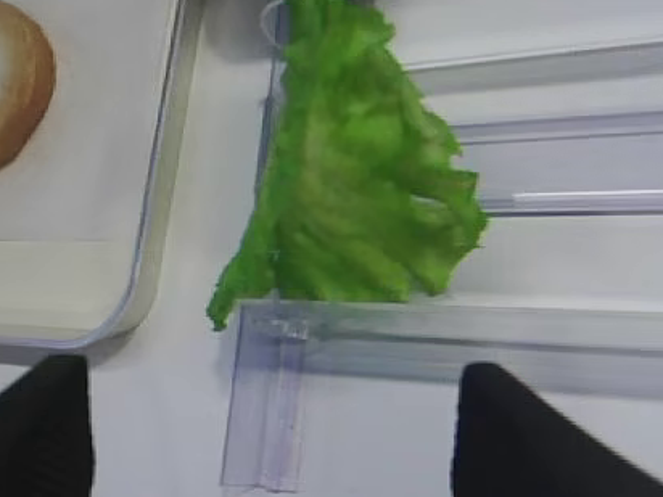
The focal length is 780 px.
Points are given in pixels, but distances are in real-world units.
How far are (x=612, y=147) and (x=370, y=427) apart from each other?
125mm

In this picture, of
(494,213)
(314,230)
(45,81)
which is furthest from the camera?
(45,81)

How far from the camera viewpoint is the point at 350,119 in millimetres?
224

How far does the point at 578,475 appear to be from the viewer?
0.285 ft

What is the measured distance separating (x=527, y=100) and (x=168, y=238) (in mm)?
153

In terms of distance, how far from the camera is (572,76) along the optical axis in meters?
0.283

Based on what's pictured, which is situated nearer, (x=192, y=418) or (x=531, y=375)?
(x=531, y=375)

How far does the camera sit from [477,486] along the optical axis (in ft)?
0.367

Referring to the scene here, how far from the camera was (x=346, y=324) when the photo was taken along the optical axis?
286mm

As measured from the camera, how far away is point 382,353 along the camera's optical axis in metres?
0.281

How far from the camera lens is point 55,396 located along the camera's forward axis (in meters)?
0.101

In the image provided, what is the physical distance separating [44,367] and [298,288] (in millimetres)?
170

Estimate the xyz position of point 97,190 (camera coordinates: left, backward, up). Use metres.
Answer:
(0.105, -0.347, 0.026)

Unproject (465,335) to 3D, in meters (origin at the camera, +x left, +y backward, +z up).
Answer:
(-0.046, -0.272, -0.030)

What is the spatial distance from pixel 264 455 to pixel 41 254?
144 mm

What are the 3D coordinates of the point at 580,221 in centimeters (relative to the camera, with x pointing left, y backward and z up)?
(-8.2, -26.8, 0.9)

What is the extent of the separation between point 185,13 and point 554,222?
0.602 ft

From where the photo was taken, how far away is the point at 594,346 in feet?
0.838

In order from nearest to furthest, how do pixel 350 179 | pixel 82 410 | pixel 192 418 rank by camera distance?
pixel 82 410 < pixel 350 179 < pixel 192 418

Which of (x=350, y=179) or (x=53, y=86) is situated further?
(x=53, y=86)

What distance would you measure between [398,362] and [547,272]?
0.059 m

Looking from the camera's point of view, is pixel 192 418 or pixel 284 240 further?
pixel 192 418

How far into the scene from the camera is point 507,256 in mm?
273
